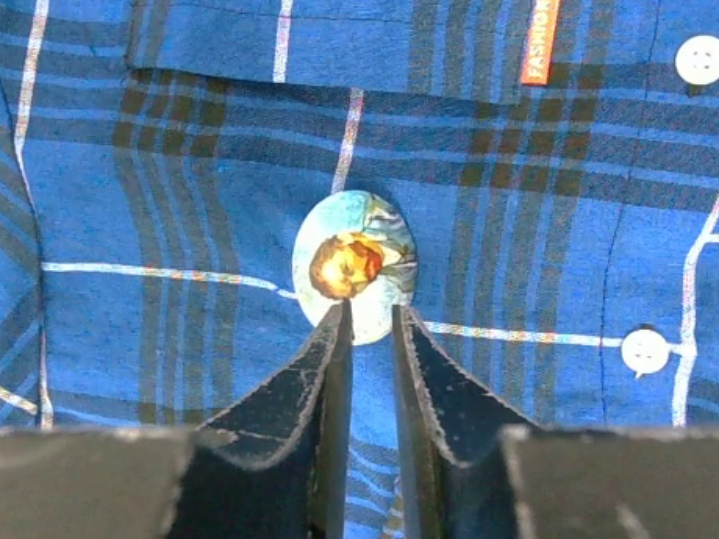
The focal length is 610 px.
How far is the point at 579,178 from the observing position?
0.165 meters

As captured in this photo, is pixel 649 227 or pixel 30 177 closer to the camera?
pixel 649 227

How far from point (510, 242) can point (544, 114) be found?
0.122ft

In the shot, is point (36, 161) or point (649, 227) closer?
point (649, 227)

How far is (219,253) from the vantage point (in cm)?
19.2

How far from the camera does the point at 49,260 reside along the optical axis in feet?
0.668

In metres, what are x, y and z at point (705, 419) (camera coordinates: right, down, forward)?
(0.100, 0.043, 0.175)

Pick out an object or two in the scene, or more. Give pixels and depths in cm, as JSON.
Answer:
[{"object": "orange tag", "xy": [546, 35], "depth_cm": 16.4}, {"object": "brooch", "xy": [357, 267], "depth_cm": 17.6}]

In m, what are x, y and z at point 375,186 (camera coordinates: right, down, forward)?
(0.005, -0.025, 0.180)

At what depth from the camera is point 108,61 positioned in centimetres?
18.3

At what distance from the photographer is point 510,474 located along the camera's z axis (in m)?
0.037

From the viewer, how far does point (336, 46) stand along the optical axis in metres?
0.168

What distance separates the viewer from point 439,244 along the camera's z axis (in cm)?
17.9

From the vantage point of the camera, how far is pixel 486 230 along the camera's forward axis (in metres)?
0.175

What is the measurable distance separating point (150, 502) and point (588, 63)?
0.164 meters

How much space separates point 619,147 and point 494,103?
0.119ft

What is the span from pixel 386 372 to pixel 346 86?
86mm

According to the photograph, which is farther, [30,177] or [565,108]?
[30,177]
